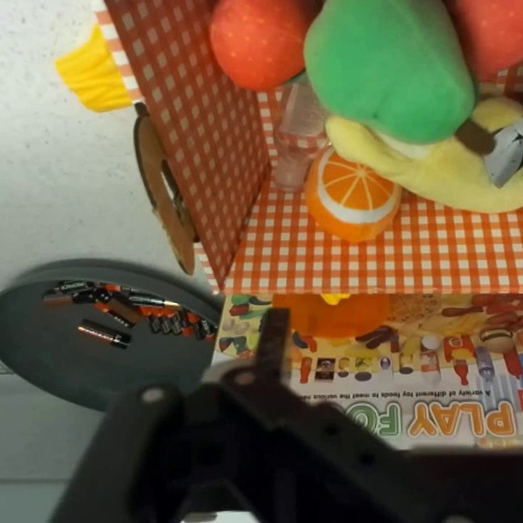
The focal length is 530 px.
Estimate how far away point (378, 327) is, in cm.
36.1
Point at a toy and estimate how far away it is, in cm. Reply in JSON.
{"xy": [385, 59], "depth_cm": 20.6}
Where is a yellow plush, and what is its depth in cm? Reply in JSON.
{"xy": [443, 171], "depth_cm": 27.3}
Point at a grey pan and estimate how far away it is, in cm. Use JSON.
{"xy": [65, 362], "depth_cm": 53.0}
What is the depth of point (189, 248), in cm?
26.3
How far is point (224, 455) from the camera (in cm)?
11.5
